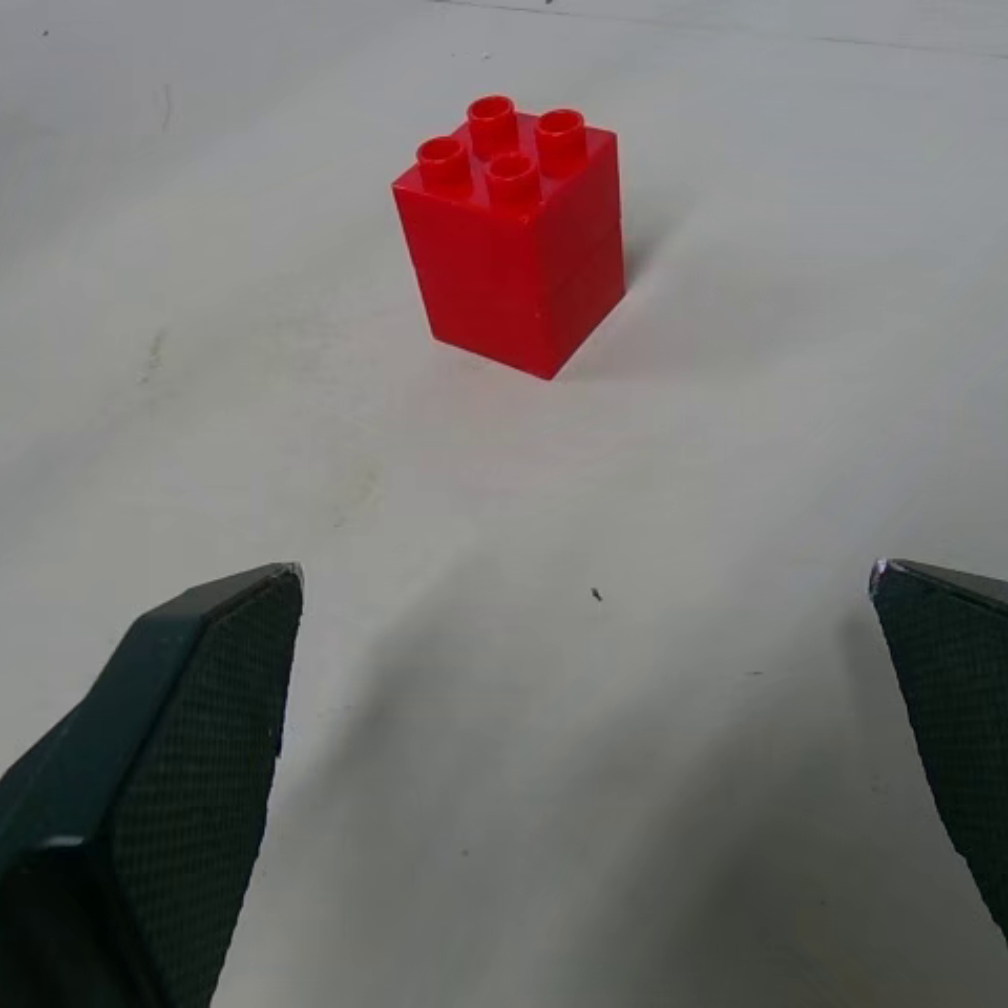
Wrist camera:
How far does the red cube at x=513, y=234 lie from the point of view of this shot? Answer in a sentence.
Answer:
The depth is 148 mm.
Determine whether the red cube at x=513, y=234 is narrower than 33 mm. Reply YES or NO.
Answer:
NO
